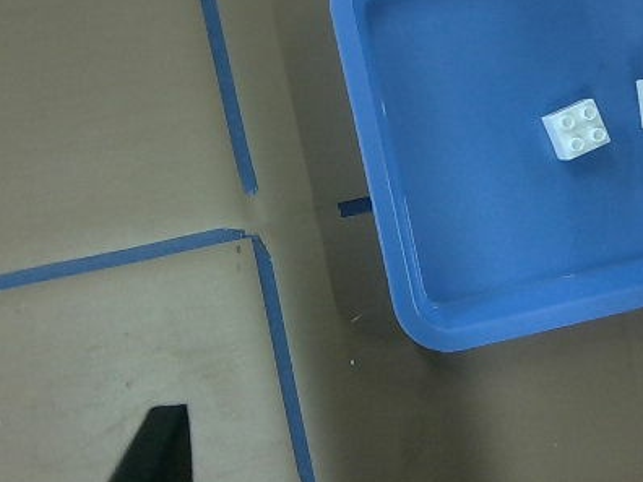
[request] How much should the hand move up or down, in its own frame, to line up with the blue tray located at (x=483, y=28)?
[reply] The up/down offset of the blue tray located at (x=483, y=28) from the tool axis, in the gripper's frame, is 3.7 inches up.
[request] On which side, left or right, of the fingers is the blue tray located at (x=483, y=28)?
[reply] Relative to the end effector, the blue tray located at (x=483, y=28) falls on the right.
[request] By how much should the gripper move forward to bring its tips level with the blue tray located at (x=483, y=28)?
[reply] Only counting the approach direction, the blue tray located at (x=483, y=28) is forward of the fingertip plane by 14.6 inches.
